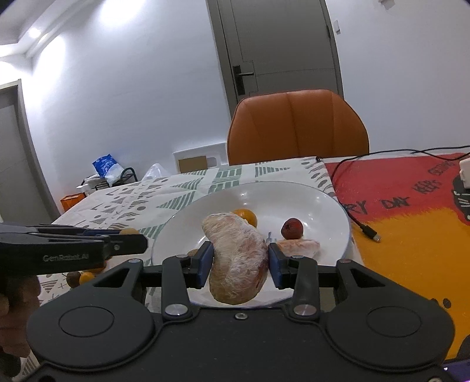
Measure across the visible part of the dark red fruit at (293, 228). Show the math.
True size: about 2.4 cm
Edge pixels: (281, 228), (303, 228)
Apparent size = 303 - 281 = 22 px
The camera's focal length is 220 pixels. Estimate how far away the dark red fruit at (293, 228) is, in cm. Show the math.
Depth = focal length * true size / apparent size = 220 * 2.4 / 22 = 24.0 cm
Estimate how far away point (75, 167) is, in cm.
196.2
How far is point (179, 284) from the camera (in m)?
0.070
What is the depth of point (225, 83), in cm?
150.9
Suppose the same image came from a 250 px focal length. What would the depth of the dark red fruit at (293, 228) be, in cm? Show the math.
Depth = focal length * true size / apparent size = 250 * 2.4 / 22 = 27.3 cm
